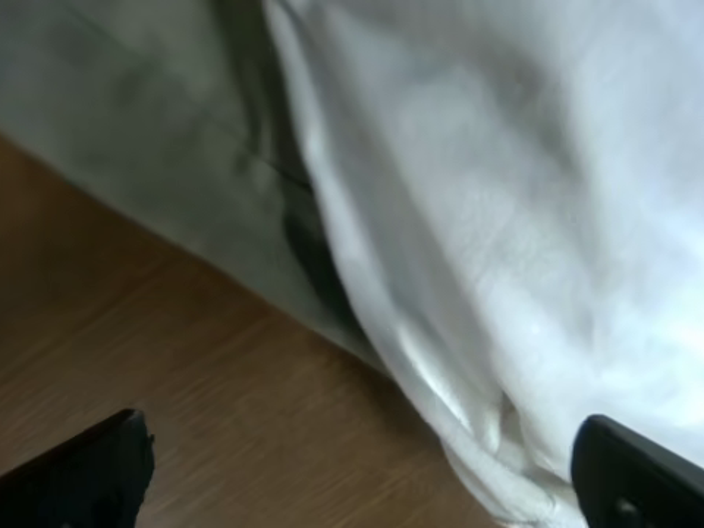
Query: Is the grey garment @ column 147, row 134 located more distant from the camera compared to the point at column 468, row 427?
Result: No
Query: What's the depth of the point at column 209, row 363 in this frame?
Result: About 144 millimeters from the camera.
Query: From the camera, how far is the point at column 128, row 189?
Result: Somewhere near 123 millimeters.
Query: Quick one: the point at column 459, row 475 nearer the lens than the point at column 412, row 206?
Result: No
